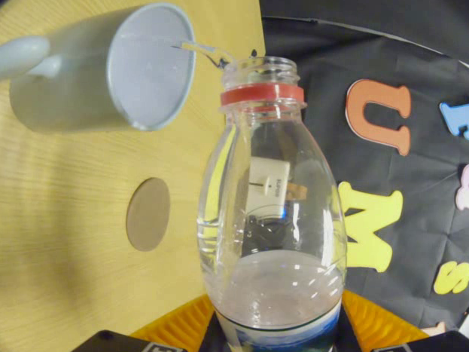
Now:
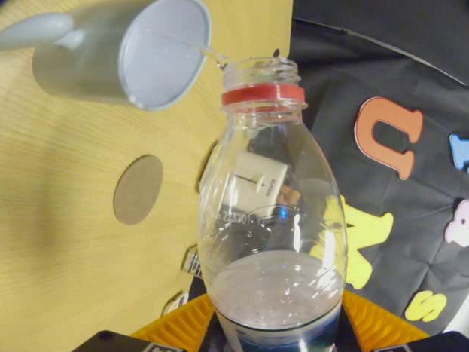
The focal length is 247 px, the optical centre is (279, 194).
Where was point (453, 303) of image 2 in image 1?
out of view
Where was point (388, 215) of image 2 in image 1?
[397, 193]
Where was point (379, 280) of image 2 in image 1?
[401, 259]
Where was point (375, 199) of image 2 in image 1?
[380, 179]
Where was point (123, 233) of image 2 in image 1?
[142, 260]
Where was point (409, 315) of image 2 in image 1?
[439, 288]
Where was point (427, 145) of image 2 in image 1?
[420, 117]
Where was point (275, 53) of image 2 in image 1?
[253, 53]
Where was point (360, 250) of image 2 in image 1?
[376, 233]
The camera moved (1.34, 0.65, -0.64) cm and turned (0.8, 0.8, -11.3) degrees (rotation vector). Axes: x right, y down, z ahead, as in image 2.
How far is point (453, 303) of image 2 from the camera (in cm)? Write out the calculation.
Same point in image 1: out of view, so can't triangulate
Depth by eye ≈ 98.7 cm
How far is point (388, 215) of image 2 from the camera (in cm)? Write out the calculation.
Same point in image 1: (397, 193)
Lens distortion: too large to triangulate
Depth by eye ≈ 91.8 cm
